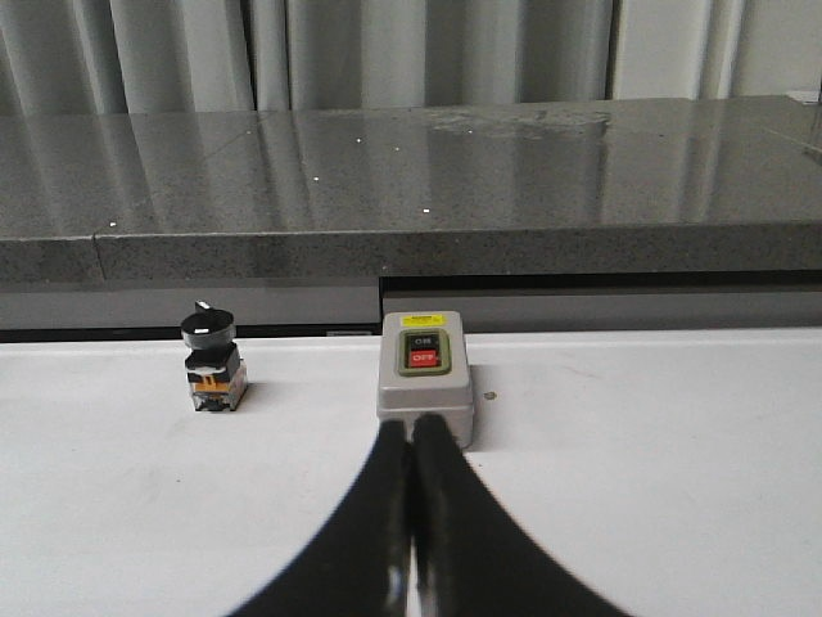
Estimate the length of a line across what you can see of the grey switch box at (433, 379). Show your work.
True size ~ 5.5 cm
Endpoints: (379, 379), (469, 379)
Apparent size = 469 - 379 = 90 px
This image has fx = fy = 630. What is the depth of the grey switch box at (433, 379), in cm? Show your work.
Distance = focal length * true size / apparent size = 630 * 5.5 / 90 = 38.5 cm
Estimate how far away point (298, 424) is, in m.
0.43
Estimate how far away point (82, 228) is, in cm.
52.1
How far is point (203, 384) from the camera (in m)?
0.43
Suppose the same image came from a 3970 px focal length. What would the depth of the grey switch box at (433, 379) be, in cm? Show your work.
Distance = focal length * true size / apparent size = 3970 * 5.5 / 90 = 242.6 cm
